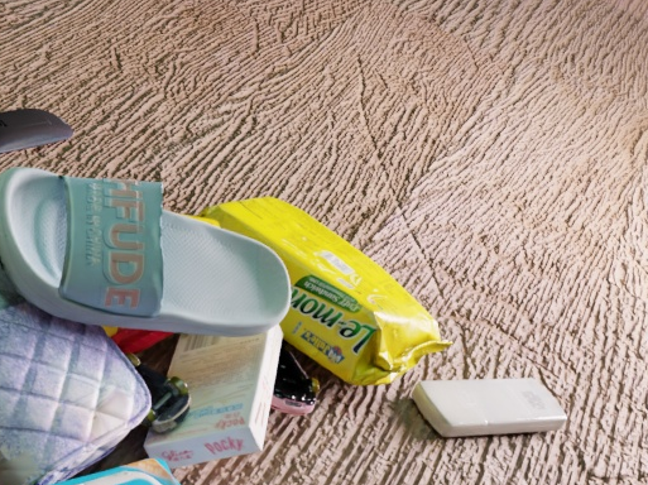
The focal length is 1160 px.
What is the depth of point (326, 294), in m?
1.022
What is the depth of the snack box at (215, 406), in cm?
90.0
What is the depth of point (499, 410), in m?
1.040
